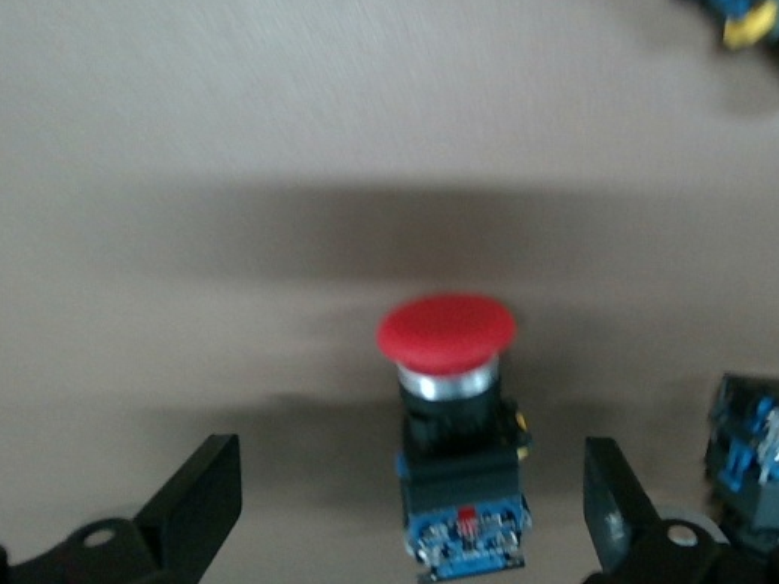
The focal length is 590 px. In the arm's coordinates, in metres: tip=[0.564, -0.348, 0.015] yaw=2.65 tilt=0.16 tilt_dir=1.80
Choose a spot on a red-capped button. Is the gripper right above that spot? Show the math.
Red-capped button: pixel (448, 334)
Spot straight below the gripper: (414, 449)
Offset right in the picture ≈ 0.011 m
Offset up in the picture ≈ 0.035 m
Picture right, in the arm's axes = (cos(yaw), sin(yaw)) = (cos(2.65), sin(2.65)) = (-0.882, 0.472)
Picture up, in the arm's axes = (-sin(yaw), cos(yaw)) = (-0.472, -0.882)
Move = offset right × picture right + offset up × picture up = 0.011 × (-0.882, 0.472) + 0.035 × (-0.472, -0.882) = (-0.026, -0.026) m
Goal = tip + move = (0.564, -0.348) + (-0.026, -0.026) = (0.538, -0.374) m
Length of the move = √((-0.026)² + (-0.026)²) = 0.037 m
Lined up (within 0.02 m)? 0.037 ≥ 0.02, so no
